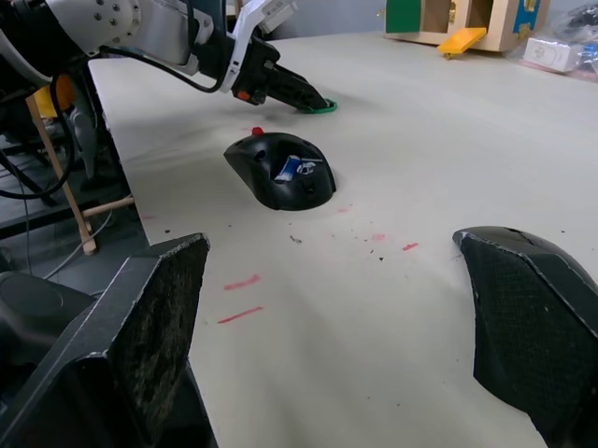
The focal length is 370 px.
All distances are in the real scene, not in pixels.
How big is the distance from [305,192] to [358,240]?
54mm

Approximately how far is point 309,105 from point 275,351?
0.309 meters

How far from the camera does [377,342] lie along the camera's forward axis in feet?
0.548

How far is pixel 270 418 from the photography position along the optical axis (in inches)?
5.53

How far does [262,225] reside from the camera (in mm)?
249

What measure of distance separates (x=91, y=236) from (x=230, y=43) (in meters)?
1.365

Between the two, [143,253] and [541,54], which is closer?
[143,253]

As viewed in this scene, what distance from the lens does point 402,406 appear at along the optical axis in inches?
5.57

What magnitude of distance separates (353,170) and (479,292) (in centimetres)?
22.1

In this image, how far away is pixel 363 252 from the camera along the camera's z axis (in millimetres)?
218

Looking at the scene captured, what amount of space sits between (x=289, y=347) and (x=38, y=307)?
0.302 metres

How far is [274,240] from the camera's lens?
235mm

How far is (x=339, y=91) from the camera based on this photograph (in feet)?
1.609

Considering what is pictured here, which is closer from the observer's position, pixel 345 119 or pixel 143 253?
pixel 143 253

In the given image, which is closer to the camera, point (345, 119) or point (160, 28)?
point (160, 28)

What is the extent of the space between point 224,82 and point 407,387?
0.317 metres

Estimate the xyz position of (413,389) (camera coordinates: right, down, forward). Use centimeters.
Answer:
(4.6, 6.9, 14.7)

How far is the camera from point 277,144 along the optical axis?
10.57 inches

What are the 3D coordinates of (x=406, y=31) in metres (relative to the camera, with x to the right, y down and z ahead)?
(0.222, -0.394, 0.753)

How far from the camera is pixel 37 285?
1.190ft

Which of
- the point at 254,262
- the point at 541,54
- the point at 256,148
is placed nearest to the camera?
the point at 254,262

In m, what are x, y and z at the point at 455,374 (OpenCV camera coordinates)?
(0.066, 0.065, 0.153)

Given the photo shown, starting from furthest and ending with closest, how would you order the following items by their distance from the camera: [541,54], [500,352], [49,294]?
1. [541,54]
2. [49,294]
3. [500,352]
